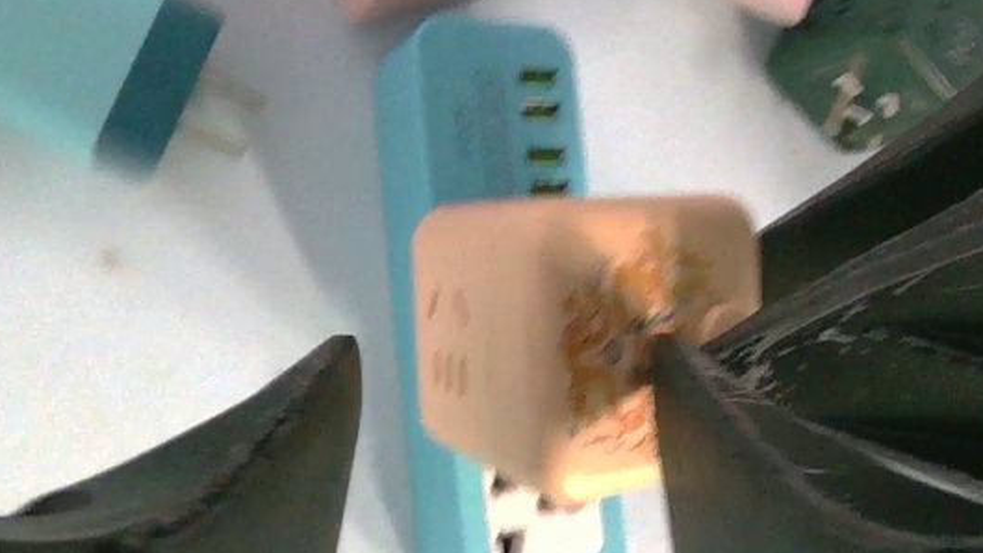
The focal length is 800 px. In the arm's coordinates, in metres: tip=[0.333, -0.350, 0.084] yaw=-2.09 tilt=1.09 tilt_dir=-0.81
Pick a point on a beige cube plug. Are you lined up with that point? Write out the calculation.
Beige cube plug: at (559, 279)
Going straight down, the gripper lands at: (491, 352)
Error right in the picture ≈ 0.008 m
Error up in the picture ≈ 0.014 m
Picture right, in the arm's axes = (cos(yaw), sin(yaw)) = (cos(-2.09), sin(-2.09)) = (-0.496, -0.868)
Picture up, in the arm's axes = (-sin(yaw), cos(yaw)) = (0.868, -0.496)
Move = error right × picture right + error up × picture up = 0.008 × (-0.496, -0.868) + 0.014 × (0.868, -0.496) = (0.008, -0.014) m
Target = tip + move = (0.333, -0.350) + (0.008, -0.014) = (0.341, -0.364) m
Distance to move = √(0.008² + (-0.014)²) = 0.016 m
Lined up (within 0.02 m)? 0.016 < 0.02, so yes
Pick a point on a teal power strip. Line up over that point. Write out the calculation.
Teal power strip: at (475, 88)
Going straight down, the gripper lands at: (491, 352)
Error right in the picture ≈ 0.018 m
Error up in the picture ≈ 0.069 m
Picture right, in the arm's axes = (cos(yaw), sin(yaw)) = (cos(-2.09), sin(-2.09)) = (-0.496, -0.868)
Picture up, in the arm's axes = (-sin(yaw), cos(yaw)) = (0.868, -0.496)
Move = error right × picture right + error up × picture up = 0.018 × (-0.496, -0.868) + 0.069 × (0.868, -0.496) = (0.051, -0.050) m
Target = tip + move = (0.333, -0.350) + (0.051, -0.050) = (0.384, -0.400) m
Distance to move = √(0.051² + (-0.050)²) = 0.071 m
Lined up already (within 0.02 m)? 0.071 ≥ 0.02, so no
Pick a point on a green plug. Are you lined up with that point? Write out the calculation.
Green plug: at (885, 47)
Going straight down, the gripper lands at: (491, 352)
Error right in the picture ≈ 0.160 m
Error up in the picture ≈ 0.102 m
Picture right, in the arm's axes = (cos(yaw), sin(yaw)) = (cos(-2.09), sin(-2.09)) = (-0.496, -0.868)
Picture up, in the arm's axes = (-sin(yaw), cos(yaw)) = (0.868, -0.496)
Move = error right × picture right + error up × picture up = 0.160 × (-0.496, -0.868) + 0.102 × (0.868, -0.496) = (0.009, -0.189) m
Target = tip + move = (0.333, -0.350) + (0.009, -0.189) = (0.342, -0.539) m
Distance to move = √(0.009² + (-0.189)²) = 0.189 m
Lined up (within 0.02 m)? 0.189 ≥ 0.02, so no
